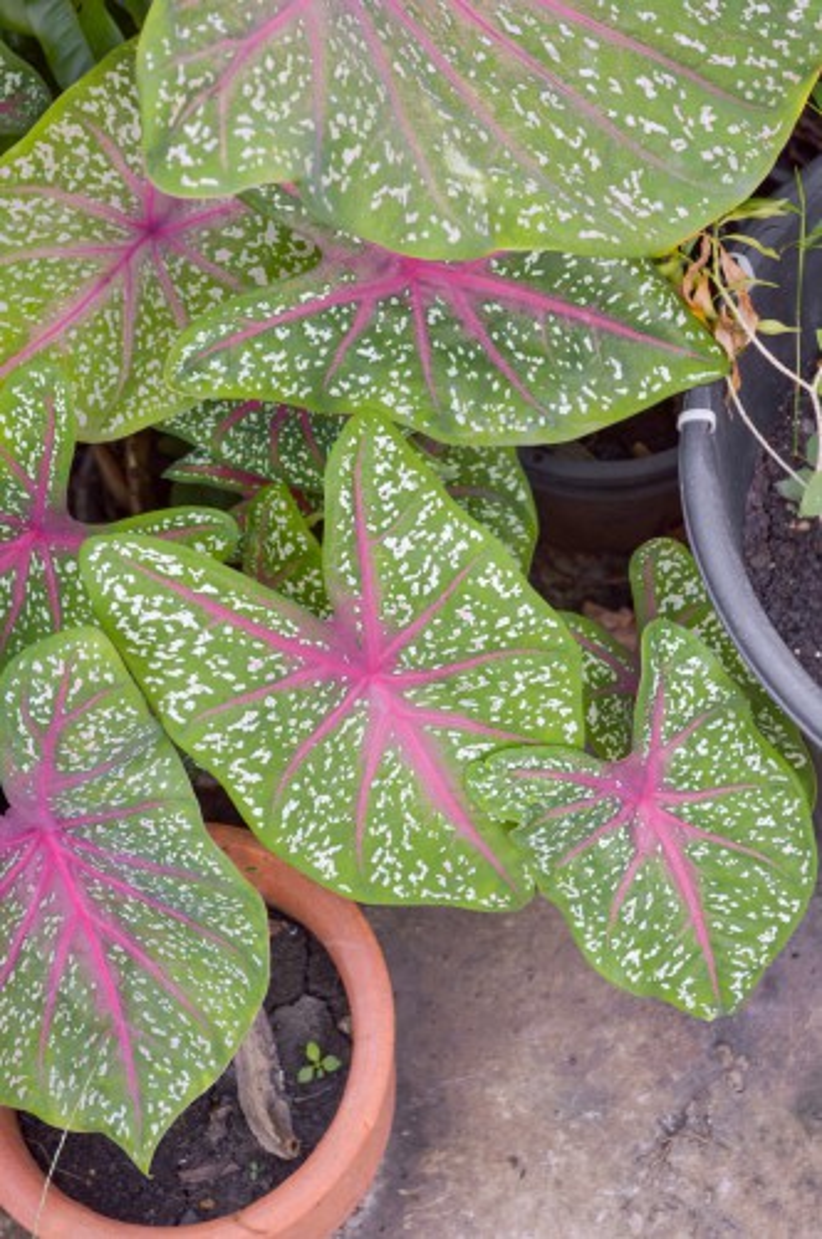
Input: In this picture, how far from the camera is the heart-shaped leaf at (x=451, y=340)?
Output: 96.2 centimeters
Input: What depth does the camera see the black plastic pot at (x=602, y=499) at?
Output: 118.8 centimeters
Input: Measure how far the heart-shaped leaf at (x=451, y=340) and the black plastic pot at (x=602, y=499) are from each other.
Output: 24.6 centimeters
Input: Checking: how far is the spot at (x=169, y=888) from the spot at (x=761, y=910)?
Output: 24.8 centimeters
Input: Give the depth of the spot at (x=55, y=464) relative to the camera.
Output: 96.5 centimeters
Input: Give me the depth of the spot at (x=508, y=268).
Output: 96.2 centimeters
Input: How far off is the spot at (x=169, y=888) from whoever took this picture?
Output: 95.5 centimeters
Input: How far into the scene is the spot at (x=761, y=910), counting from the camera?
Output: 97.9 centimeters
